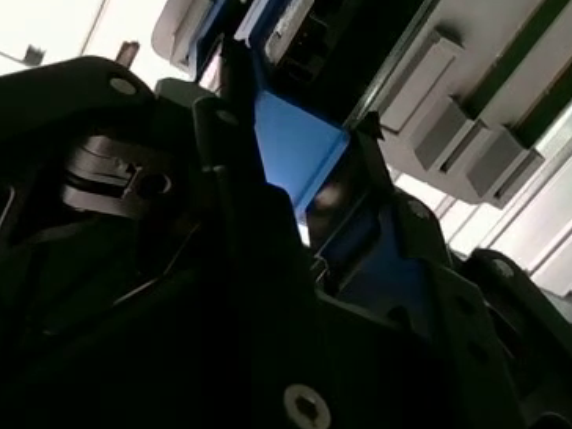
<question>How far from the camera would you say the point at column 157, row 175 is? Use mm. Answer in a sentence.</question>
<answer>The point at column 157, row 175 has a depth from the camera of 107 millimeters.</answer>
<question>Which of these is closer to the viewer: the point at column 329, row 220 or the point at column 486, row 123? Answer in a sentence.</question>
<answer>Between the point at column 329, row 220 and the point at column 486, row 123, the lens is nearest to the point at column 329, row 220.</answer>
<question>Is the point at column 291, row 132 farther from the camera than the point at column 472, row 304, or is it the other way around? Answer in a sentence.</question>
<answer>Of the two, the point at column 291, row 132 and the point at column 472, row 304, the farther is the point at column 291, row 132.</answer>
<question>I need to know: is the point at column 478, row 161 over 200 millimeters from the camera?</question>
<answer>yes</answer>
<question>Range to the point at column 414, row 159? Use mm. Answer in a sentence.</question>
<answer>Looking through the camera, the point at column 414, row 159 is about 334 millimeters away.</answer>
